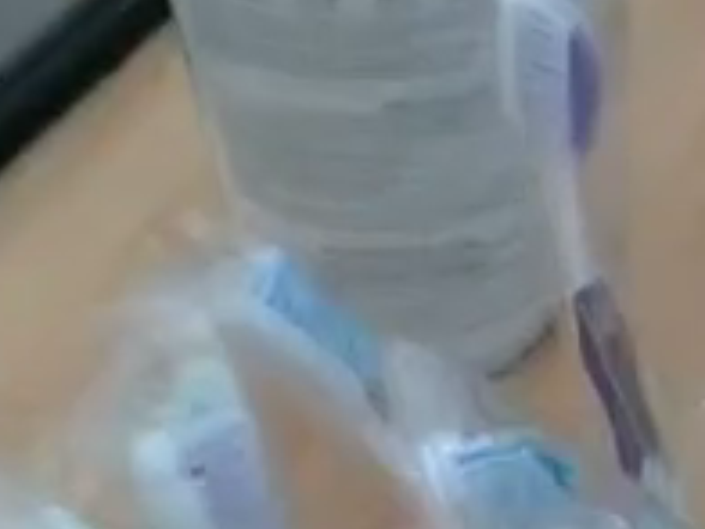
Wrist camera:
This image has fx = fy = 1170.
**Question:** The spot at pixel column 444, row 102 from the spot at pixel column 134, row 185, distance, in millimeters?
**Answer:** 179mm

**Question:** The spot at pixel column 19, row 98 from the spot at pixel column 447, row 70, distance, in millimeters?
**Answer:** 218mm

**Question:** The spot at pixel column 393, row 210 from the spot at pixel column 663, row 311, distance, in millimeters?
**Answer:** 117mm

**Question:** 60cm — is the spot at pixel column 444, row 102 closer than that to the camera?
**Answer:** yes

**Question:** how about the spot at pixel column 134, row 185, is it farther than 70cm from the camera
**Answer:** no

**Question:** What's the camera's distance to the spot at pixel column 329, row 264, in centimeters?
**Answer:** 30.3cm

